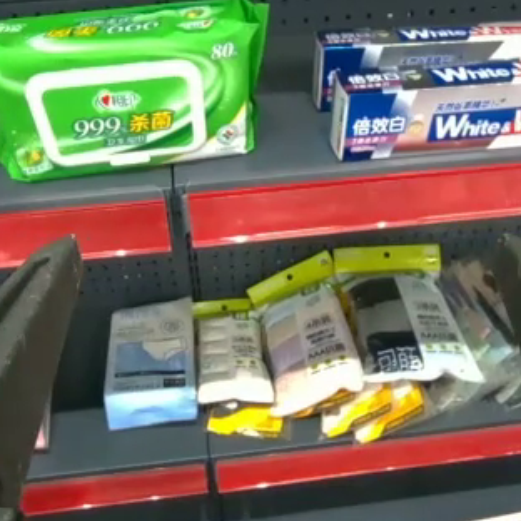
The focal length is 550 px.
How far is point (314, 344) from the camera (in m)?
0.797
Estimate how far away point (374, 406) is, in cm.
76.3
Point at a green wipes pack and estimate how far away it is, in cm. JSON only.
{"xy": [111, 82], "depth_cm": 36.9}
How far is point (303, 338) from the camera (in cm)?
80.6
